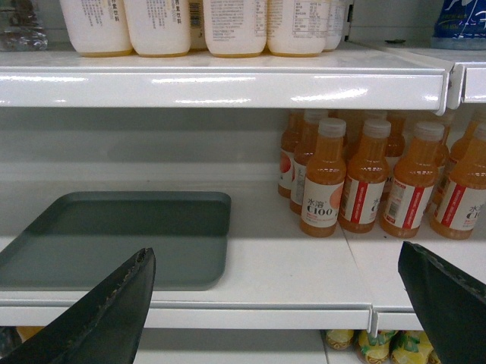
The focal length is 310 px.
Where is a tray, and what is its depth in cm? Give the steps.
Pixel: (181, 239)
Edges: (14, 240), (226, 240)
Apparent span = 226 − 14 = 212 px
Physical span ≈ 35.0 cm
Distance from the camera = focal length × physical span ÷ apparent span = 310 × 35.0 ÷ 212 = 51.2 cm
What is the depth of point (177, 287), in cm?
41.3
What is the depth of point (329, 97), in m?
0.25
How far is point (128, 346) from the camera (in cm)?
8.3
